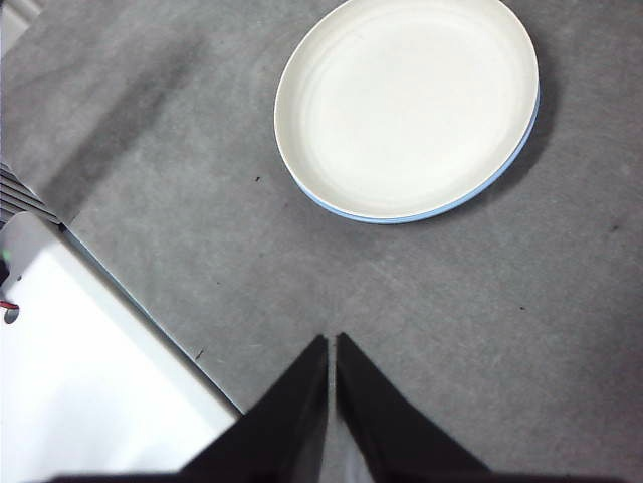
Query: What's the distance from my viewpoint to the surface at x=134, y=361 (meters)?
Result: 0.379 meters.
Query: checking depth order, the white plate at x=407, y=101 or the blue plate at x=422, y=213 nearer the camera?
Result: It looks like the blue plate is nearer.
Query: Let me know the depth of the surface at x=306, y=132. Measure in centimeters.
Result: Somewhere near 39.0 centimeters.
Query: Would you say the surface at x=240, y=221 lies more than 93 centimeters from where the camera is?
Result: no
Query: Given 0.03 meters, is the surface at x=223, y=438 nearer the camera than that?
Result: no
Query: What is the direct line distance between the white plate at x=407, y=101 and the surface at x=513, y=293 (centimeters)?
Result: Around 17.7 centimeters, point to point.
